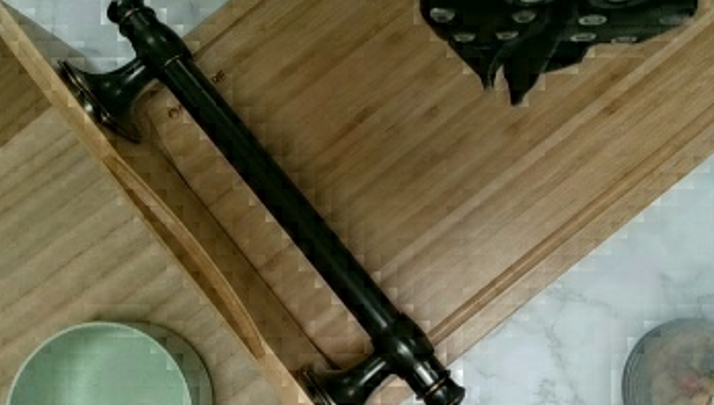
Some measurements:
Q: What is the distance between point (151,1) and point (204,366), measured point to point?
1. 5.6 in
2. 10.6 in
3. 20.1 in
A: 2. 10.6 in
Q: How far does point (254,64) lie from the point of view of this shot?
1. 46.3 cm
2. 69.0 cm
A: 1. 46.3 cm
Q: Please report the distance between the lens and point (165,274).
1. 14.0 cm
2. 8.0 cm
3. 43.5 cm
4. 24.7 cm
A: 3. 43.5 cm
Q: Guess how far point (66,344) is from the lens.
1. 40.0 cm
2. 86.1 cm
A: 1. 40.0 cm
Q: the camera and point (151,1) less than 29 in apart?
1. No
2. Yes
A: 2. Yes
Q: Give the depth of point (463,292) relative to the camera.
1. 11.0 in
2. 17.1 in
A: 2. 17.1 in
